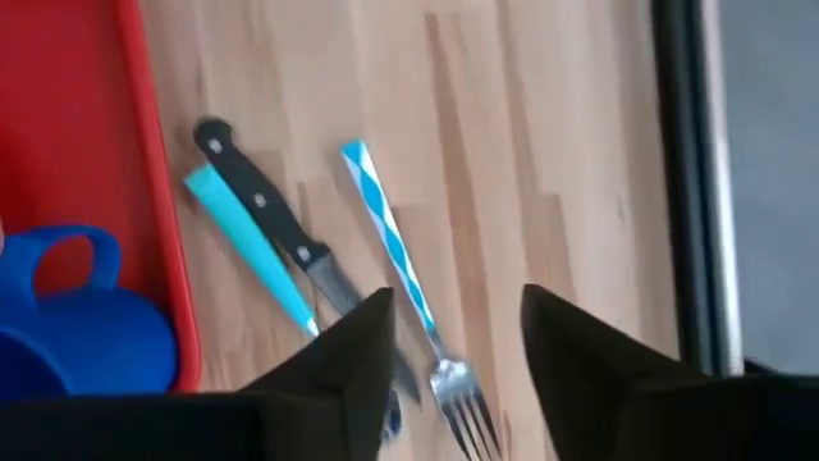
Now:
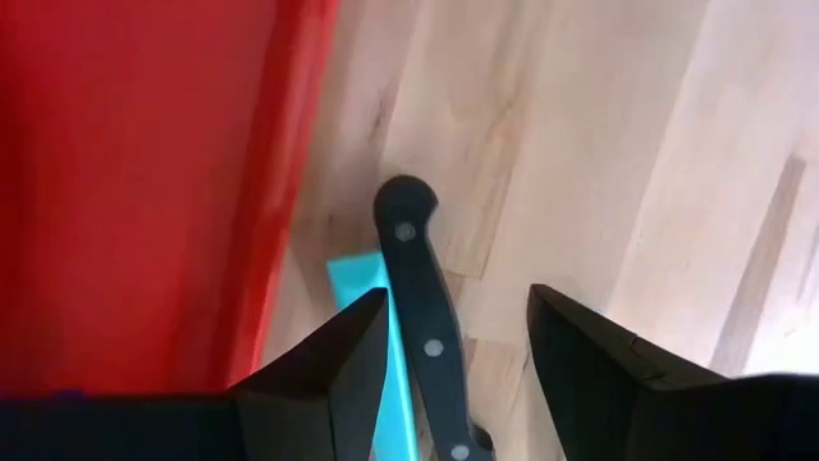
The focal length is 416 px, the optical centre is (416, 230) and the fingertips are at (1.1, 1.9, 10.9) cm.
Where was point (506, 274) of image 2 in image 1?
[302, 133]
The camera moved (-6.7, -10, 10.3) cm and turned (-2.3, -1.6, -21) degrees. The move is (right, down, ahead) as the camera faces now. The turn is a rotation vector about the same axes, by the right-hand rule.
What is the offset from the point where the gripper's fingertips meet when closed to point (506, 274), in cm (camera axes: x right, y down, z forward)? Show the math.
In image 1: (302, 133)
Lens distortion: small
Corrected for the turn = (302, 133) rotated by (2.3, 1.6, 21) degrees = (358, 84)
Disparity in y = 84 - 274 = -190 px
Pixels from centre = 84 - 230 = -146 px
Depth = (focal length * move down - pixels from centre * move ahead) / disparity = (416 * (-10) - (-146) * 10.3) / (-190) = (-4160 - (-1503.8)) / (-190) = -2656.2 / (-190) = 14.0 cm
Right of the camera = (x - centre x) * depth / focal length = (506 - 416) * 14.0 / 416 = 3.0 cm
Down from the camera = (y - centre y) * depth / focal length = (274 - 230) * 14.0 / 416 = 1.5 cm
From the fingertips = (right, down, depth) - fingertips = (3.0, 1.5, 14.0) - (1.1, 1.9, 10.9) = (1.9, -0.4, 3.1) cm
Would closing now pinch that exact spot? no
